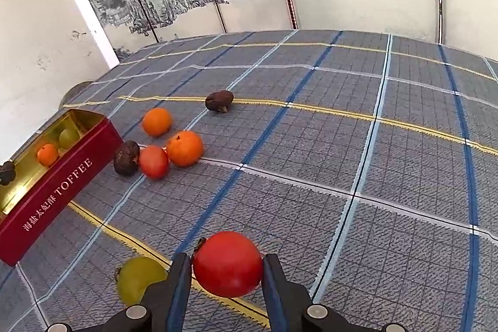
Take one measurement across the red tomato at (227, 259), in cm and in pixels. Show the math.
True size ≈ 3.1 cm
Edges: (225, 231), (230, 298)
Apparent size = √((230 - 225)² + (298 - 231)²) = 67 px
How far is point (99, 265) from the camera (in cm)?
21.2
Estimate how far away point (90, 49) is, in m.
1.585
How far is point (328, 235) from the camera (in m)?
0.175
